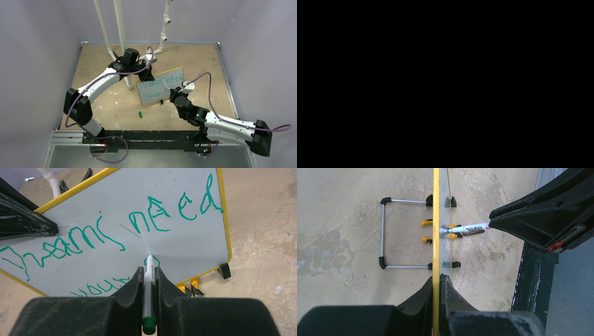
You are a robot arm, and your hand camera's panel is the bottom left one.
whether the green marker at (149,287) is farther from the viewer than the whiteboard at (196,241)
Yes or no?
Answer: no
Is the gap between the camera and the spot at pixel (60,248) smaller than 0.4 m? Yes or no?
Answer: yes
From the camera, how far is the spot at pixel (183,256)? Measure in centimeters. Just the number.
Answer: 23.1
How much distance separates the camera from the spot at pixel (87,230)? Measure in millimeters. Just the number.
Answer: 179
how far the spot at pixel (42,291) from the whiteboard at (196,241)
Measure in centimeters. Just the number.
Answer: 24.5
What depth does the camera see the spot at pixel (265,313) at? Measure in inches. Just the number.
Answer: 1.2
